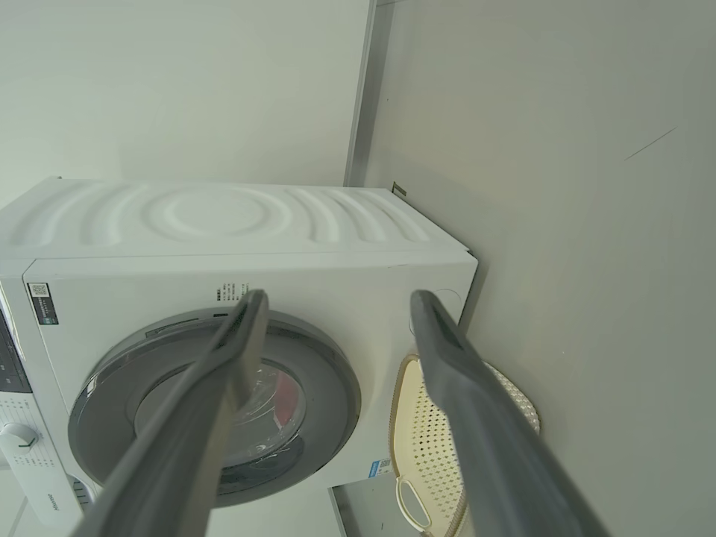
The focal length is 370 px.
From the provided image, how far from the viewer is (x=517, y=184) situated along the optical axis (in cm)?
63.0

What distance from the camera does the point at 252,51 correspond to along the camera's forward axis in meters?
0.93

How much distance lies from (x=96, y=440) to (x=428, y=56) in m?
1.02

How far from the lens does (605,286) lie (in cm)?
48.2

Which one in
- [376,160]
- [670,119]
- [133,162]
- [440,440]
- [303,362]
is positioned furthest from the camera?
[376,160]

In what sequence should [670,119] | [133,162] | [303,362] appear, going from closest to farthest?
[670,119] → [303,362] → [133,162]

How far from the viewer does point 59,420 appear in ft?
1.72

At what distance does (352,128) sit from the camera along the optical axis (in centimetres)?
111.4

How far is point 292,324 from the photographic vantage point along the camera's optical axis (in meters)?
0.56

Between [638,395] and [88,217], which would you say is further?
[88,217]

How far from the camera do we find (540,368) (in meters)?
0.57

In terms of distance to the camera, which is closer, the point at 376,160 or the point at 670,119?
the point at 670,119

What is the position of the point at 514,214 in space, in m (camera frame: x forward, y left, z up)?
(0.633, -0.252, 0.087)

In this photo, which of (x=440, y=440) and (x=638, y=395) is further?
(x=440, y=440)

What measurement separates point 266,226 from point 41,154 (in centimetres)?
64.6

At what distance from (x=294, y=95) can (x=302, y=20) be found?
0.552 feet

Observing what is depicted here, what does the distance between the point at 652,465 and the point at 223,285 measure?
56.8 centimetres

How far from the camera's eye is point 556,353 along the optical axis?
0.54m

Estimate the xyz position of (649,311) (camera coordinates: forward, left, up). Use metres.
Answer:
(0.430, -0.326, -0.048)

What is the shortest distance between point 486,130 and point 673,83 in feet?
1.00

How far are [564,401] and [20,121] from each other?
1.23m

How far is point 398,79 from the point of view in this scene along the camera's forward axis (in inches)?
40.57

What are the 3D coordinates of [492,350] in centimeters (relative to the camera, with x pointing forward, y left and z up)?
(66.6, -23.6, -14.7)
